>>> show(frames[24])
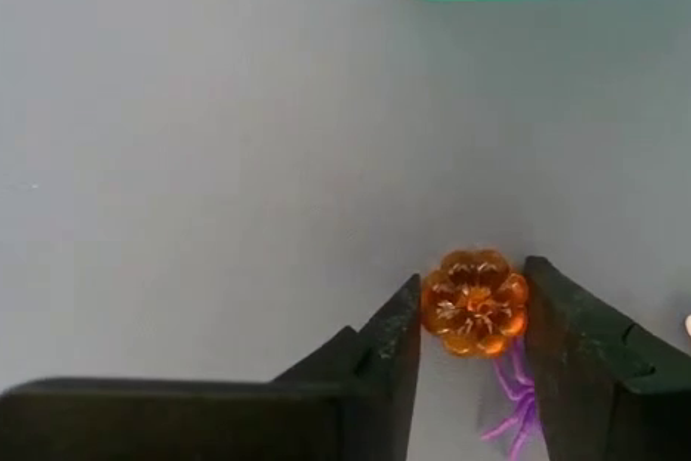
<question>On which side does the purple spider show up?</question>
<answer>right</answer>
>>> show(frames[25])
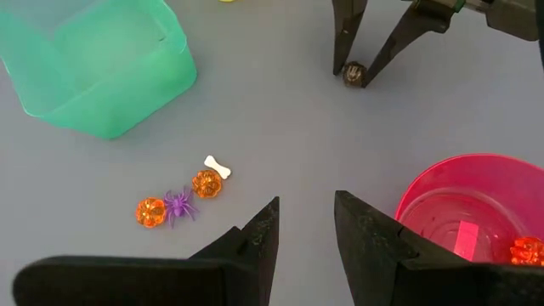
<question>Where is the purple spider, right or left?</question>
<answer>left</answer>
